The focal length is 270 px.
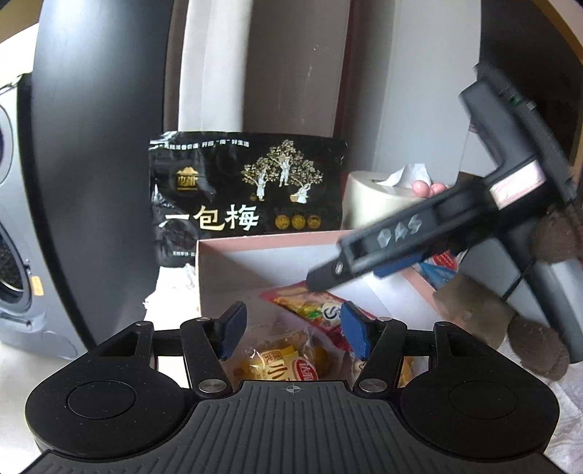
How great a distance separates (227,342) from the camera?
0.101 m

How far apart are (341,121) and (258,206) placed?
3.170ft

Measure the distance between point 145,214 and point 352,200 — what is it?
0.358m

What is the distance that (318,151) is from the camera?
31.6 centimetres

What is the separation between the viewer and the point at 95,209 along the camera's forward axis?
42.6 centimetres

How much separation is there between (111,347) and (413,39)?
1125 millimetres

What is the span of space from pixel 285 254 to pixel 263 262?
2.3 cm

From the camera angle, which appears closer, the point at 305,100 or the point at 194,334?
the point at 194,334

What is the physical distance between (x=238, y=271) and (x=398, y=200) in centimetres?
22.1

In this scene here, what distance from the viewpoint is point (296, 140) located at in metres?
0.301

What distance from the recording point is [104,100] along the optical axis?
324mm

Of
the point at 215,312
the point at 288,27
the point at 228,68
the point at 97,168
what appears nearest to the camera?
the point at 215,312

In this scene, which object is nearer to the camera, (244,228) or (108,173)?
(244,228)

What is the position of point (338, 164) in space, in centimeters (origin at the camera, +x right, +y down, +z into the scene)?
(5.9, -9.6, 33.2)

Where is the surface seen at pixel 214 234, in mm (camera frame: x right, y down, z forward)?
(-91, -8, 311)

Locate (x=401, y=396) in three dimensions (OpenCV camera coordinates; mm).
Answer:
(27, 38, 54)

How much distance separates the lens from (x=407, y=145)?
3.087ft

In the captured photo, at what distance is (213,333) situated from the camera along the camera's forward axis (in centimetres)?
9.7

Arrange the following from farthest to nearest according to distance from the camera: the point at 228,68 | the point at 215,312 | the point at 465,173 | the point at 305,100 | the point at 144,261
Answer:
the point at 465,173
the point at 305,100
the point at 144,261
the point at 228,68
the point at 215,312

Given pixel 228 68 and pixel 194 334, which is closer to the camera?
pixel 194 334

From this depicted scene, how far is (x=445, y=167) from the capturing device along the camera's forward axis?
1.007m

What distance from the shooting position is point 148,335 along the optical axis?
0.080 m

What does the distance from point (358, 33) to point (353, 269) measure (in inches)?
47.62
